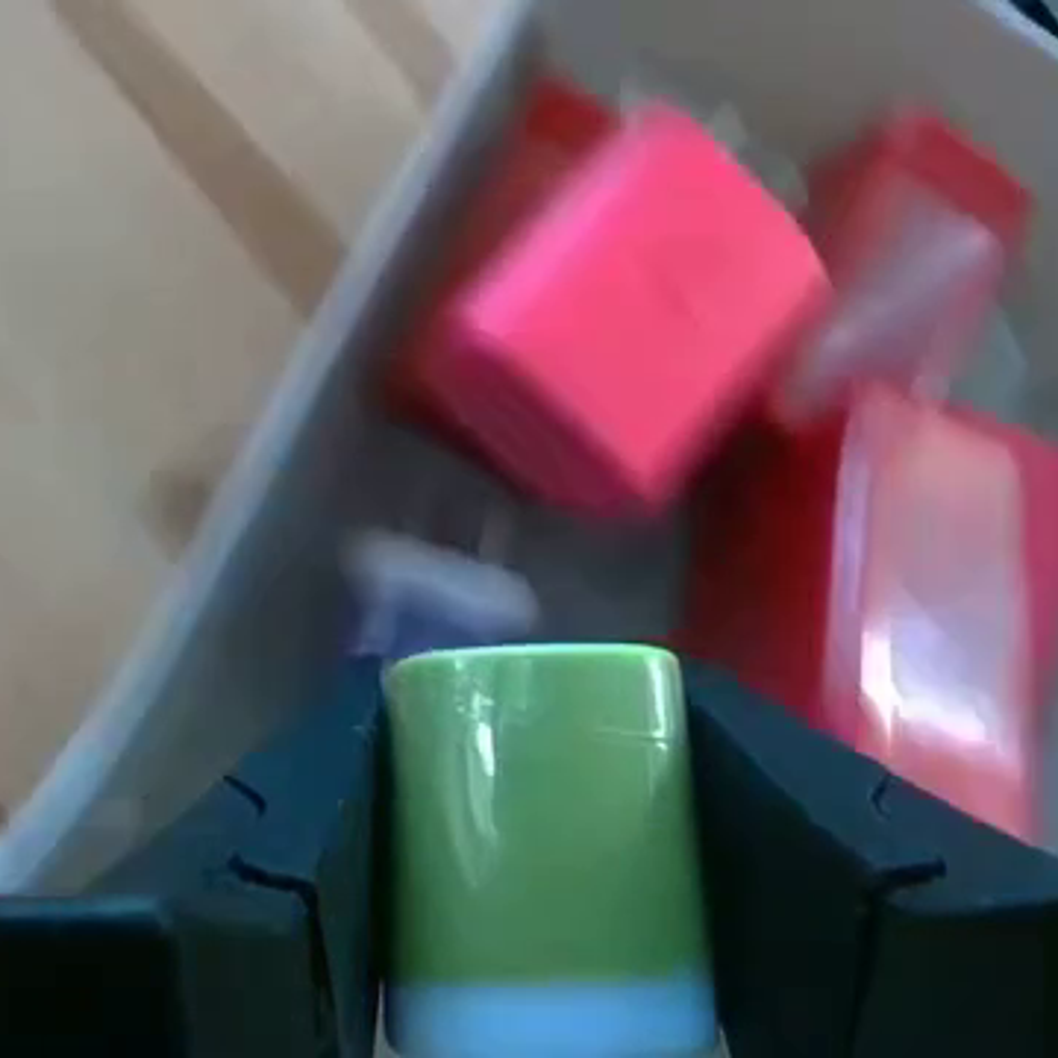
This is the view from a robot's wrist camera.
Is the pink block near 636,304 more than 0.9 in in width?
Yes
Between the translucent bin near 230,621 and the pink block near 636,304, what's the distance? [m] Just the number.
0.084
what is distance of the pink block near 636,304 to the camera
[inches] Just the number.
4.4
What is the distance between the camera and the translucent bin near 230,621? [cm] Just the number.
15.7
